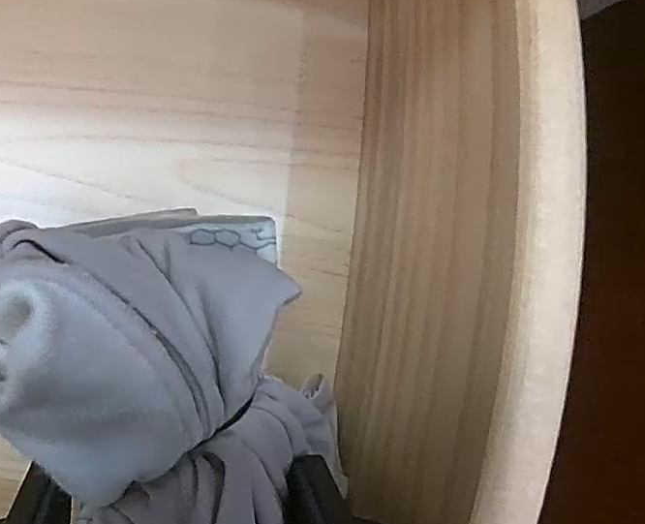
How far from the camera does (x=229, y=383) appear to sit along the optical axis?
0.097 meters

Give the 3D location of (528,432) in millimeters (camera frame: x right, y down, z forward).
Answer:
(34, 26, 89)

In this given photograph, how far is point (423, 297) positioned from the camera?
0.119 m

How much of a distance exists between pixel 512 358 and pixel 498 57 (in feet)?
0.174

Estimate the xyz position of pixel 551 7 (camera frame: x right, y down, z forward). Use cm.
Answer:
(4.3, -4.5, 9.5)

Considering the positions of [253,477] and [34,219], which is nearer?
[253,477]

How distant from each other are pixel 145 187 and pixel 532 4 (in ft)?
0.306

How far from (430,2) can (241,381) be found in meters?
0.093

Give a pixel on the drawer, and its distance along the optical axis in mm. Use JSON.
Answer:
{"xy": [461, 148], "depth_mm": 113}

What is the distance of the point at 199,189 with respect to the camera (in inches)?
5.45

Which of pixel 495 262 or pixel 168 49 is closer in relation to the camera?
pixel 495 262

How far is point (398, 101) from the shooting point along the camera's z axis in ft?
0.456

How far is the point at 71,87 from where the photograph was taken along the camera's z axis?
5.06 inches

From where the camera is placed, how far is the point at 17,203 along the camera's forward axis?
12.4cm

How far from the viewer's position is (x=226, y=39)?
0.465ft

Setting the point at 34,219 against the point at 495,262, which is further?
the point at 34,219

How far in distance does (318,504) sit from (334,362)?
0.207ft

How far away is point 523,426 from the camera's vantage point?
8.9cm
